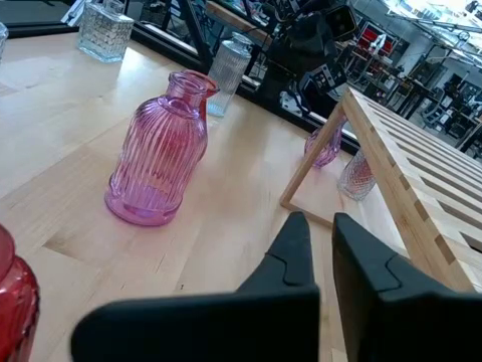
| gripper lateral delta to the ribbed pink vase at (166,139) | left by 4.2 in |
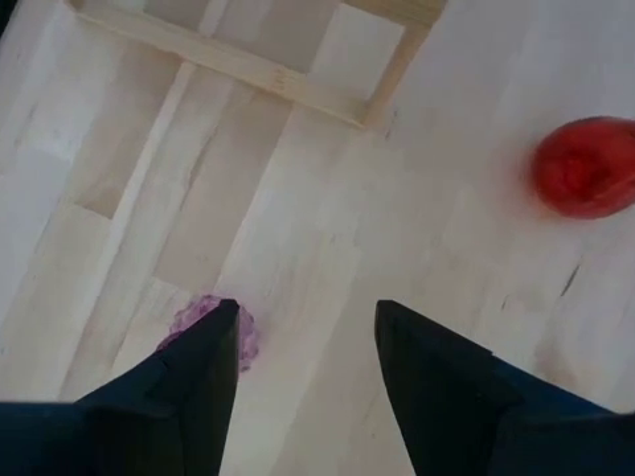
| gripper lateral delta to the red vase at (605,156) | right by 7.9 in |
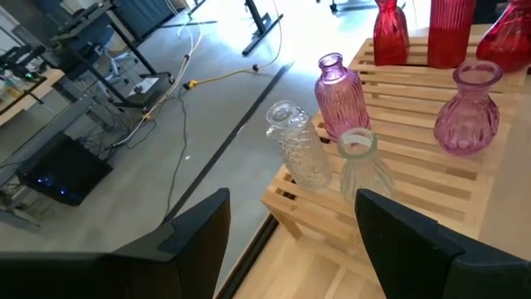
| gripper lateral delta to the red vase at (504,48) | right by 11.9 in |
